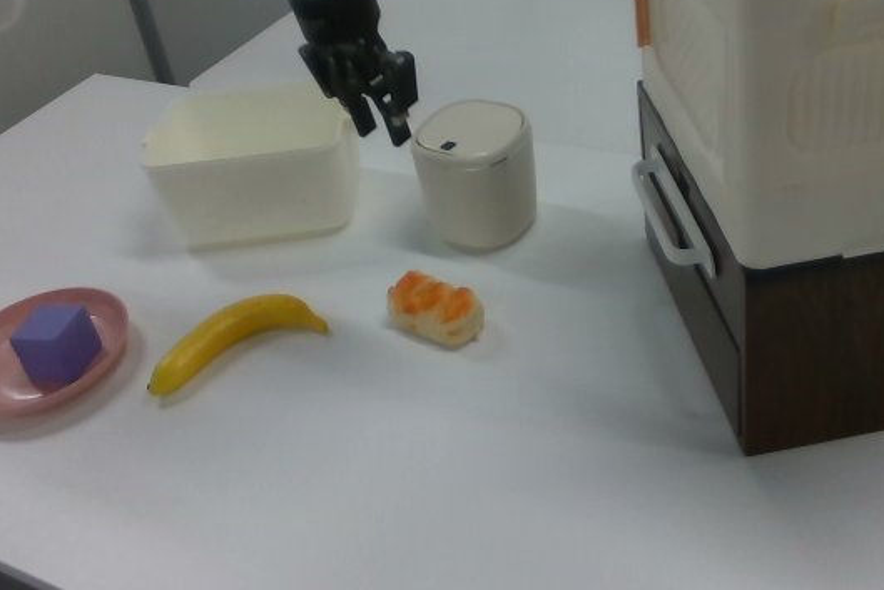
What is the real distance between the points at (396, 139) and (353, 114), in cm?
5.7
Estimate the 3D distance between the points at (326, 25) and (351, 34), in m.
0.023
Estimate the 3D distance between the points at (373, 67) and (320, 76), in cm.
8.7
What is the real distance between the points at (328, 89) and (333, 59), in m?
0.058
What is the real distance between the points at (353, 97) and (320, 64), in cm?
4.6
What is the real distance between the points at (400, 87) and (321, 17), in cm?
9.4
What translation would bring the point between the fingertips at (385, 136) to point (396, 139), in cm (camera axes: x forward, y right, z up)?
-2.9, 1.4, -0.5
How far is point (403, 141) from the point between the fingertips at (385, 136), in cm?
3.7
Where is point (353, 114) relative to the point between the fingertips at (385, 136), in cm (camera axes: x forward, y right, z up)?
-0.6, -3.1, 2.1
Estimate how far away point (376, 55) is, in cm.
92.0
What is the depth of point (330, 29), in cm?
89.7
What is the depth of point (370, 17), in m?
0.911
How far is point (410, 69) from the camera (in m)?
0.923
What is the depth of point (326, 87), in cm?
99.9
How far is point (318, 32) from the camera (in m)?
0.901
